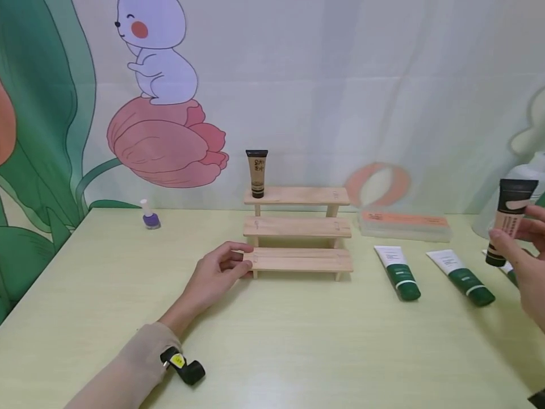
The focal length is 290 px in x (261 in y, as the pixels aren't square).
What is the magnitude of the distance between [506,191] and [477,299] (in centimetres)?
24.2

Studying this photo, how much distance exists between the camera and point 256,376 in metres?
0.42

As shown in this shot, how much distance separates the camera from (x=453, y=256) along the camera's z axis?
1.944 ft

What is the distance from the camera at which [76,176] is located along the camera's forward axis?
0.65m

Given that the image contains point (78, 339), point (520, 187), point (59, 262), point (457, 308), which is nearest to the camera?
point (520, 187)

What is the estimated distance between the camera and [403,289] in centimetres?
51.6

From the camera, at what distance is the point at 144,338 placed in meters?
0.39

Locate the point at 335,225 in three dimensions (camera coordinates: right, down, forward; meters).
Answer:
(0.119, 0.044, 0.564)

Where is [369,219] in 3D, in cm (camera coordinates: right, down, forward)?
(21.8, 3.7, 67.2)

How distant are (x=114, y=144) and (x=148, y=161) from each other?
72mm

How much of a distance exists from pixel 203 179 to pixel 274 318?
0.36 metres

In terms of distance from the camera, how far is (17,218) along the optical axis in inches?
19.94

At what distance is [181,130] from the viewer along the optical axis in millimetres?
558

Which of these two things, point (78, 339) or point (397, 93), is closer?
point (78, 339)

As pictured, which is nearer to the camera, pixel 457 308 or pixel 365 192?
pixel 457 308

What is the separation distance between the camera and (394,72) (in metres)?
0.50

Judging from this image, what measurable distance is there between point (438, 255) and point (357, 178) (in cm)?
23.1

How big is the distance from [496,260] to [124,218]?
726 millimetres

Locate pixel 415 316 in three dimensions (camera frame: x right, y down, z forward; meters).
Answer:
(0.241, 0.210, 0.506)

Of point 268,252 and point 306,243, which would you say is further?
point 306,243

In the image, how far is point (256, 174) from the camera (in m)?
0.54

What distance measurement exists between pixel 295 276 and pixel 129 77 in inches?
19.01

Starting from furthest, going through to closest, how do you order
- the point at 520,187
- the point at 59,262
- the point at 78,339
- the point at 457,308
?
1. the point at 59,262
2. the point at 457,308
3. the point at 78,339
4. the point at 520,187
